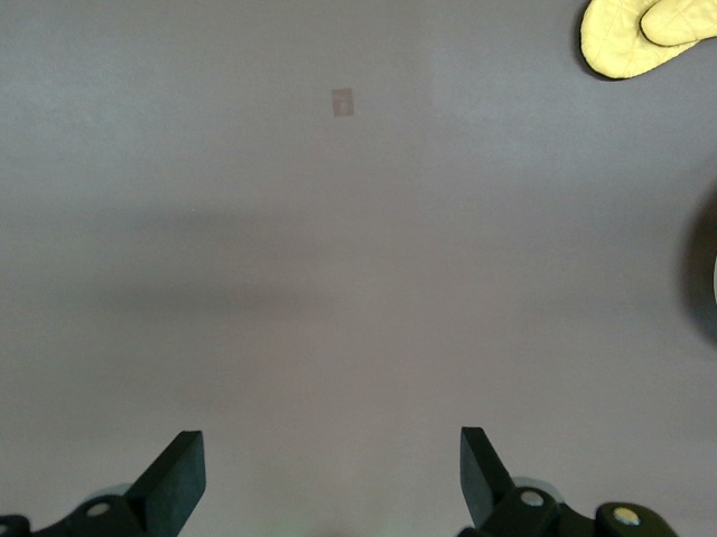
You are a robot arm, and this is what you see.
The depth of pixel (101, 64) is 0.481 meters.
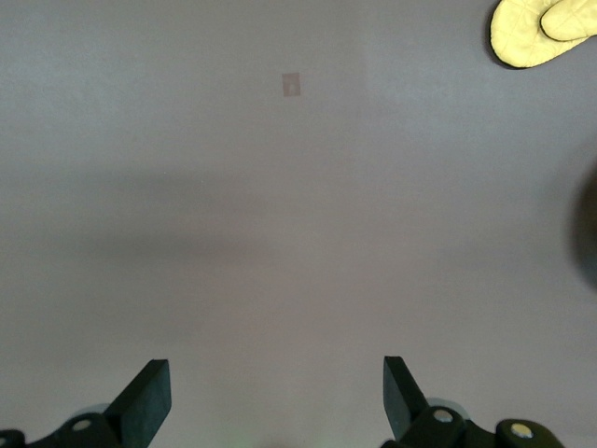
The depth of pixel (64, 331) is 0.591 meters.
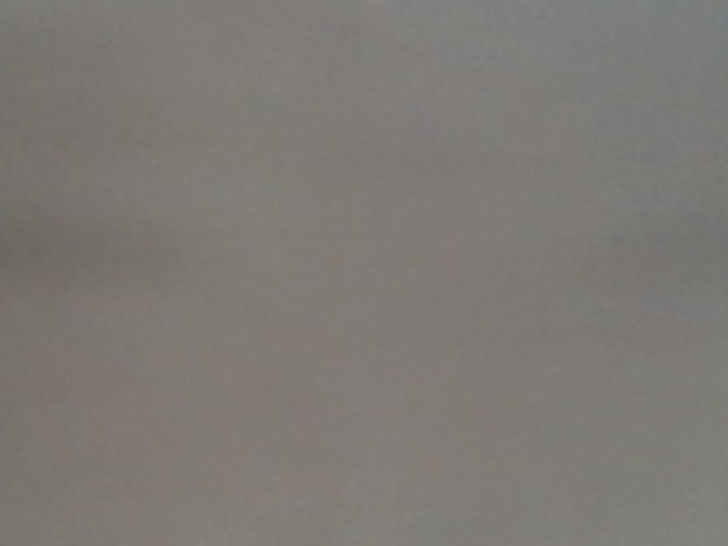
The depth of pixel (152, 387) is 0.573 meters.
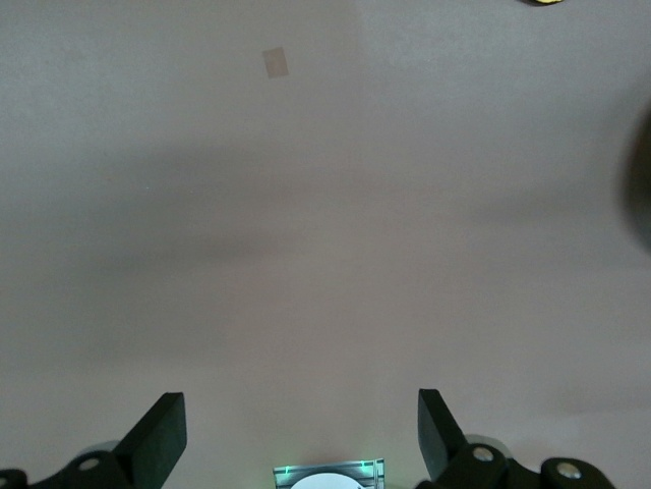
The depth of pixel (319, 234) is 0.521 meters.
